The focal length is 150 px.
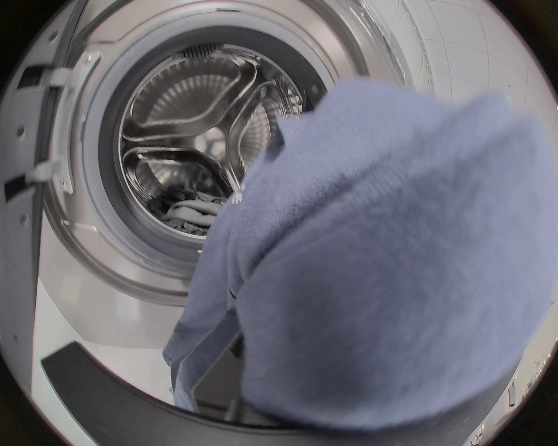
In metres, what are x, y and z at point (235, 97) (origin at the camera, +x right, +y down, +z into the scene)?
(-0.108, -0.323, 0.314)

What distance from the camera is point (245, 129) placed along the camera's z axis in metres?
0.372

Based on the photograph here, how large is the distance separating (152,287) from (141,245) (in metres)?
0.072

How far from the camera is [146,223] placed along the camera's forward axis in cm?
17.4

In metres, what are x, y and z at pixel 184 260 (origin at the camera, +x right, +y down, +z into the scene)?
(-0.130, 0.052, 0.188)

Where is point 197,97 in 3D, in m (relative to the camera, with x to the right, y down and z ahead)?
(-0.197, -0.307, 0.276)

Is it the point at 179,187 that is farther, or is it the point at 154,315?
the point at 179,187

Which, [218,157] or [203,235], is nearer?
[203,235]

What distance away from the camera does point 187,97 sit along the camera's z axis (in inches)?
10.45

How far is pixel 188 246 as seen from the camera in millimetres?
220

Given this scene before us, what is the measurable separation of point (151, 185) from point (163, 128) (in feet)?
0.538

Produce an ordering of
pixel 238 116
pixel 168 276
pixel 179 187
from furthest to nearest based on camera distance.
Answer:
pixel 179 187
pixel 238 116
pixel 168 276

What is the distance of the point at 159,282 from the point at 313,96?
1.094 ft

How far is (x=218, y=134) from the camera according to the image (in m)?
0.343

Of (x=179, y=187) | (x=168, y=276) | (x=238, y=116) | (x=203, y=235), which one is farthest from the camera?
(x=179, y=187)

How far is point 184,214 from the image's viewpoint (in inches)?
10.64

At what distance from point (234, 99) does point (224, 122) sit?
0.068 meters

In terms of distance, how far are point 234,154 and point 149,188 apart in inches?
10.52

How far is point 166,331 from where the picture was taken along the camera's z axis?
22.1cm

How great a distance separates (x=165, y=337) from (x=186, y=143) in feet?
1.512

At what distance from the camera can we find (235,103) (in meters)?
0.320

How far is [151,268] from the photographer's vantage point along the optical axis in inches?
6.03
